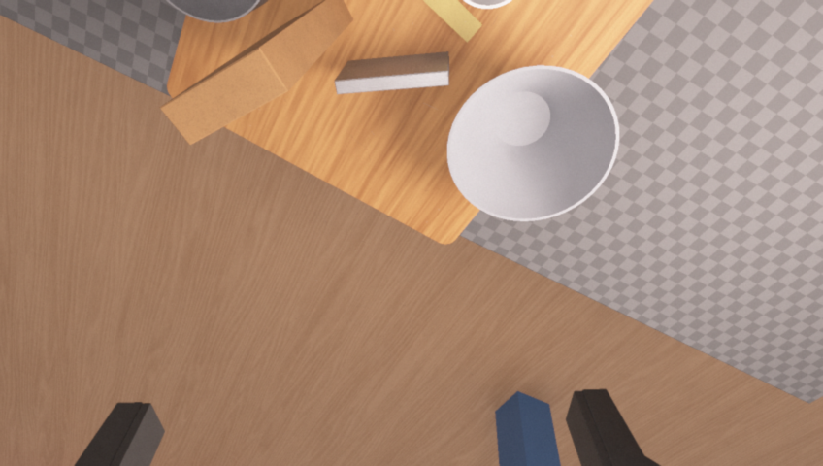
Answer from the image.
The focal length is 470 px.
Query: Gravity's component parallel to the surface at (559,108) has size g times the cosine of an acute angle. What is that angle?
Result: 33 deg.
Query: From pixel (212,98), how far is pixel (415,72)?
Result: 17.8cm.
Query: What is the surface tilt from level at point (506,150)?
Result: 57 deg.
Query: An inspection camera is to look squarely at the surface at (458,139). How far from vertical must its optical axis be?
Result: 64 deg.
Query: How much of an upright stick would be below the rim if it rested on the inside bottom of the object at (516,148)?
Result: 7.3cm.
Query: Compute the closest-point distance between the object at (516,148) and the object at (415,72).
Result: 2.1cm.
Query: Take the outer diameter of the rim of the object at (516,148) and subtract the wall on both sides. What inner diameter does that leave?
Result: 13.7cm.
